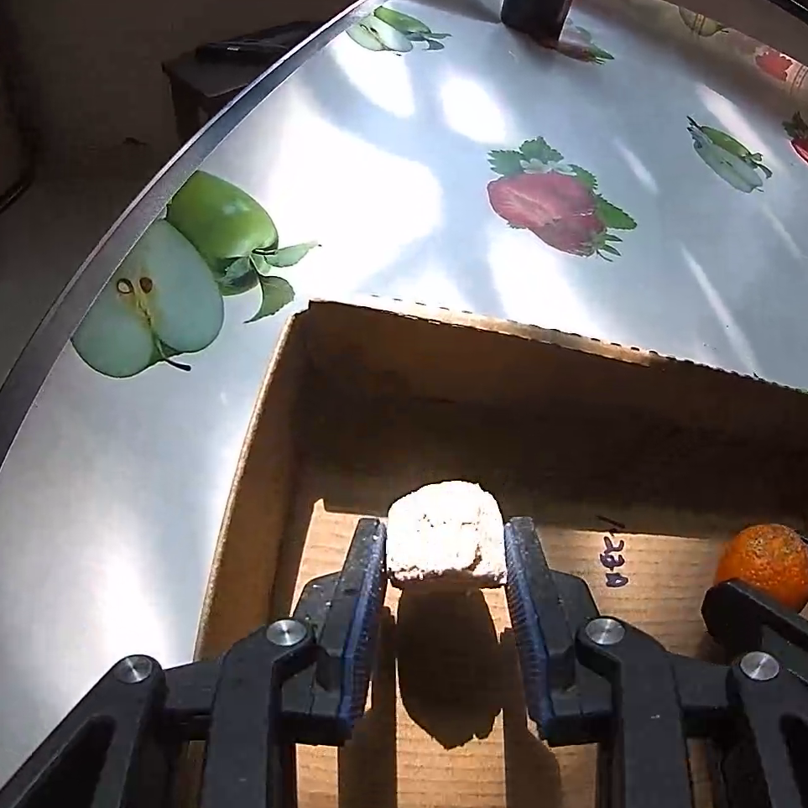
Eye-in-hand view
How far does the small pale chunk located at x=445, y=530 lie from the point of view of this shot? About 10.0 centimetres.
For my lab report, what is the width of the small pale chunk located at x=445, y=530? About 2.4 centimetres.
